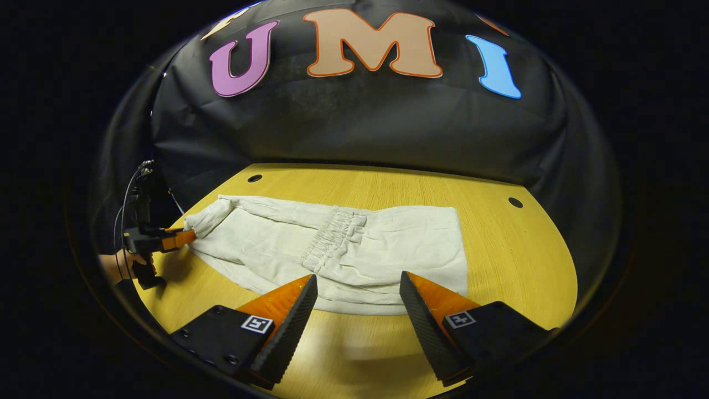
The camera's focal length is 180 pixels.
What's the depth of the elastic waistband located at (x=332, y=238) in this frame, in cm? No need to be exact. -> 27 centimeters from the camera.
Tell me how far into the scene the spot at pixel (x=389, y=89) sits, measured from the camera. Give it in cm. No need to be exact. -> Roughly 38 centimeters.
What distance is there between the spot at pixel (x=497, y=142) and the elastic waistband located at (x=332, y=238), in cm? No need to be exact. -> About 55 centimeters.
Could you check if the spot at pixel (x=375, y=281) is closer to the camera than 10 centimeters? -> no
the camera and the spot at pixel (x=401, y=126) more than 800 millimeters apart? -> no
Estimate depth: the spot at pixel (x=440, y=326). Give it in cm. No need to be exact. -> 7 centimeters or so.
